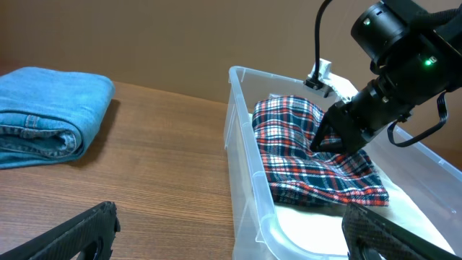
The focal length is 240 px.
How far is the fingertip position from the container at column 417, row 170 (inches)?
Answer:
Around 13.6 inches.
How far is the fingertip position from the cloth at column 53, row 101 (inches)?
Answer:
Around 15.3 inches.
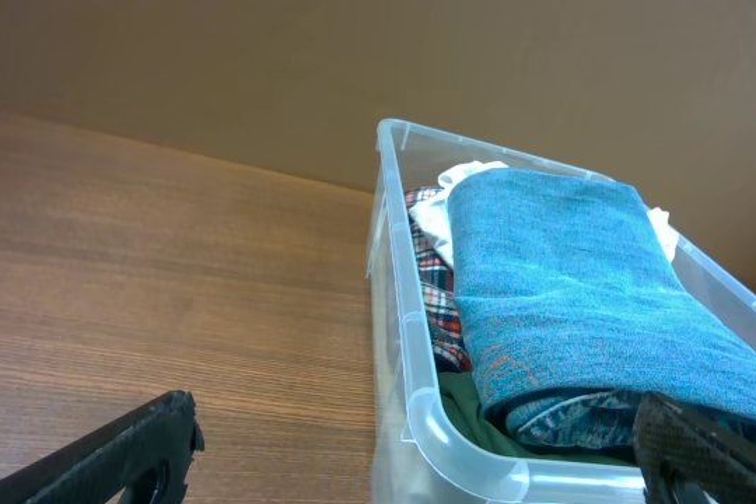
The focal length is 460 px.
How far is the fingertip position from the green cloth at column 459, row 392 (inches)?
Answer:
Around 6.2 inches.
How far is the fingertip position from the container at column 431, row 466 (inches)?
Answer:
Around 2.2 inches.
